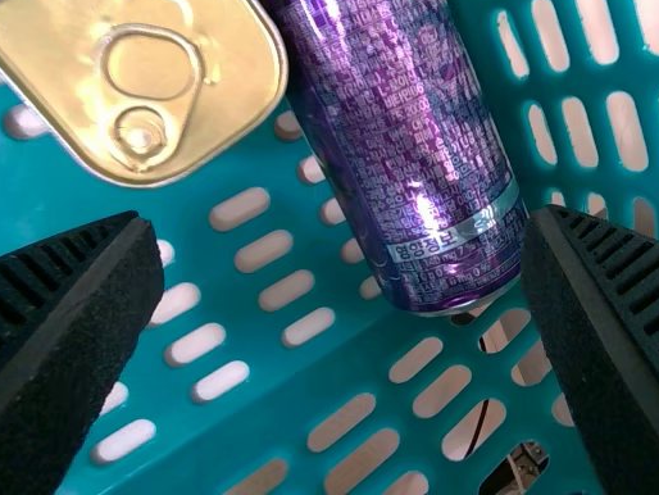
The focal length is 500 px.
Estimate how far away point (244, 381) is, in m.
0.19
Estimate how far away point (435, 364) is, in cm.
17.1
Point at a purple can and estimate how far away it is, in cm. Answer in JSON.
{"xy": [383, 94], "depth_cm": 13.3}
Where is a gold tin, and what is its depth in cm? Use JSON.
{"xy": [110, 8], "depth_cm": 11.4}
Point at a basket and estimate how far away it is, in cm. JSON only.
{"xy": [272, 340], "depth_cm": 18.8}
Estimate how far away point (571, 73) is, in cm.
15.9
